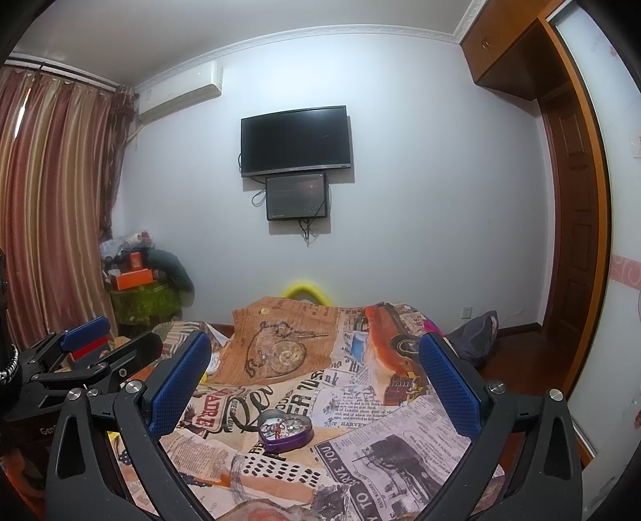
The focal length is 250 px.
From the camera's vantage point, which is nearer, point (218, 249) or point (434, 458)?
point (434, 458)

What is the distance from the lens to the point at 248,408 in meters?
0.47

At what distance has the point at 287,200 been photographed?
60.27 inches

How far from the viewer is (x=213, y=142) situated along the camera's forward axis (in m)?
1.59

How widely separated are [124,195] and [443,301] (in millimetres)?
2859

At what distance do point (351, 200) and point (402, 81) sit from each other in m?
1.00

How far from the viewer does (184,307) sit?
1869 millimetres

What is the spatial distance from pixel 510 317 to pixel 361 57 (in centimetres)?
234.3

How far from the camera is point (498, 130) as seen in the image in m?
1.26

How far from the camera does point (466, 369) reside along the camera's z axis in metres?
0.08

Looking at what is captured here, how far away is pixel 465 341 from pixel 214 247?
1.85 meters

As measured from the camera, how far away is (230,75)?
1.46m

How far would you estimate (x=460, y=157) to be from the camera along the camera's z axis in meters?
1.37

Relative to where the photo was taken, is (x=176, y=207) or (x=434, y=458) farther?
(x=176, y=207)

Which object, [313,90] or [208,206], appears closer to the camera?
[313,90]

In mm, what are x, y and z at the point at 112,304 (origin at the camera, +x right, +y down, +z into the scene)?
(-1557, 310, 1438)

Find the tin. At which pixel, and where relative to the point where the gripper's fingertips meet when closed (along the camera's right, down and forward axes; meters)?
(285, 433), offset (-0.049, 0.261, 0.232)

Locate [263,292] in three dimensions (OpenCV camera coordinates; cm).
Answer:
(-35.7, 19.7, 174.9)
